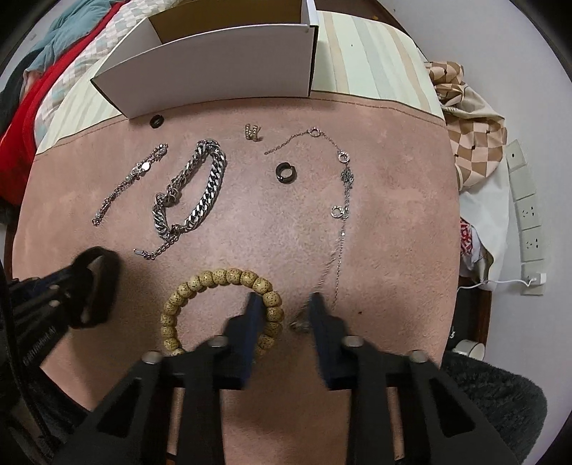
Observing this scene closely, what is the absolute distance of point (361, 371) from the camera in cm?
6.0

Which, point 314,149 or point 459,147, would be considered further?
point 459,147

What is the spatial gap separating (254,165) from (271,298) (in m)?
0.087

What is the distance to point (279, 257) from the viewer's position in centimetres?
13.2

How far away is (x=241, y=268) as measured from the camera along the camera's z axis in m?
0.132

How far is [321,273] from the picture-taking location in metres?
0.131

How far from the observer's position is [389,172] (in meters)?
0.140

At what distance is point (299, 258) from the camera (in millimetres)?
132

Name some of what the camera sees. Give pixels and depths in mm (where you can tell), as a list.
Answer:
- thin charm chain (345, 179)
- white cardboard box (222, 72): 121 mm
- slim silver bracelet (123, 185)
- black ear cuff (285, 172): 140 mm
- wooden bead bracelet (215, 283)
- heavy curb-link bracelet (200, 190)

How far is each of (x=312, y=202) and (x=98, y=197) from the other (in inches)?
7.30

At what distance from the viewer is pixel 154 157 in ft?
0.475

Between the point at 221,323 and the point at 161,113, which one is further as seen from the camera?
the point at 161,113

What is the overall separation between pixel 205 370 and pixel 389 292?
0.380 ft

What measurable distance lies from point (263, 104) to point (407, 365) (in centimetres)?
18.9

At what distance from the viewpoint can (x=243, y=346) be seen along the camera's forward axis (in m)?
0.078

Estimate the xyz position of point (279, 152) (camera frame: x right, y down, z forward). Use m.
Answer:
(-0.004, -0.062, 0.143)

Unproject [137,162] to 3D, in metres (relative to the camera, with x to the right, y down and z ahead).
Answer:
(-0.123, -0.067, 0.146)
